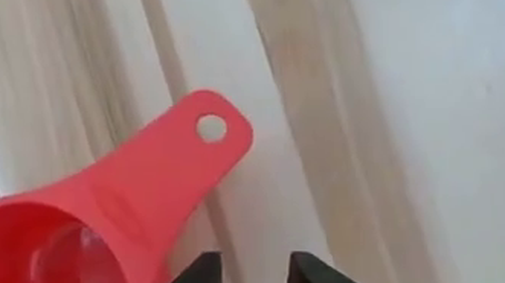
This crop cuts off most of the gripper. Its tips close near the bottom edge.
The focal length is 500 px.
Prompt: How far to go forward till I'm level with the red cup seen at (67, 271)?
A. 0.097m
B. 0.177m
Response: A

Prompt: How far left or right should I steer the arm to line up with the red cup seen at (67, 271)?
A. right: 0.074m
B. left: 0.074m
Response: B

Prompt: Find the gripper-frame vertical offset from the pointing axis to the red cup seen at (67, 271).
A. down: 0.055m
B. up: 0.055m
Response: A

